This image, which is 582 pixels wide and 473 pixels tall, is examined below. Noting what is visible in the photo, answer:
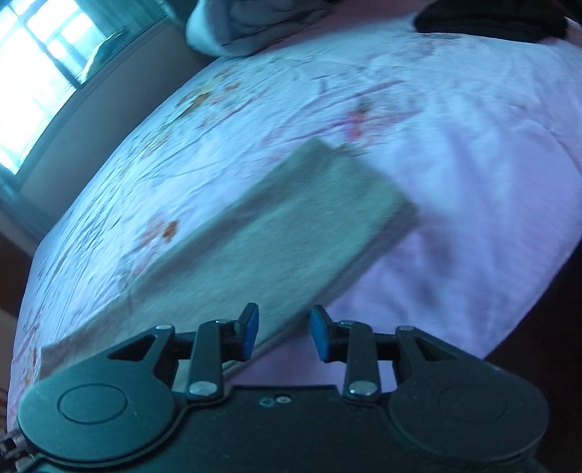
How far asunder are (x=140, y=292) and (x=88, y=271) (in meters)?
0.266

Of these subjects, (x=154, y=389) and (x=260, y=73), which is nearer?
(x=154, y=389)

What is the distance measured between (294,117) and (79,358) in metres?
0.451

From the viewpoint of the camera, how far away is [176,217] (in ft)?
1.073

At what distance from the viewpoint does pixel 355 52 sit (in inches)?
15.10

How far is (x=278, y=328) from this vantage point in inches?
6.75

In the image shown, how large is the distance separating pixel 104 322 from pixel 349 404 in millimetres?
333

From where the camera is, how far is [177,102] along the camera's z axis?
848 millimetres

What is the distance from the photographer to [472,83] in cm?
21.1

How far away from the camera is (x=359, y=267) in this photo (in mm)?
173

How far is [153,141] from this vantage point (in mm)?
656

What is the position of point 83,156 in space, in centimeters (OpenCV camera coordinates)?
(-133.6, -59.0, 133.7)

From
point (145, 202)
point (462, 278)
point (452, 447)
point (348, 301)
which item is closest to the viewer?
point (452, 447)

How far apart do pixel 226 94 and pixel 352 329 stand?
0.618 m

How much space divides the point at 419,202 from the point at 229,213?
0.176 meters

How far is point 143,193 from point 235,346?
456 millimetres

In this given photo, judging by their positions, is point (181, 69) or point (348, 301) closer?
point (348, 301)

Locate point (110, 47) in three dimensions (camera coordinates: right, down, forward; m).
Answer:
(-1.274, -1.448, 1.226)

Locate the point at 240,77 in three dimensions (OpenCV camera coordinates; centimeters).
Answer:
(-11.3, -43.3, 58.7)

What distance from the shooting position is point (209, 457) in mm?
36

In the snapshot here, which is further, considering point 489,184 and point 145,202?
point 145,202

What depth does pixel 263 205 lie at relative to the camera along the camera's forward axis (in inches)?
9.84

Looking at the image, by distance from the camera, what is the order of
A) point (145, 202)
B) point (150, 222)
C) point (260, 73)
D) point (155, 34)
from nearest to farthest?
point (150, 222) → point (145, 202) → point (260, 73) → point (155, 34)
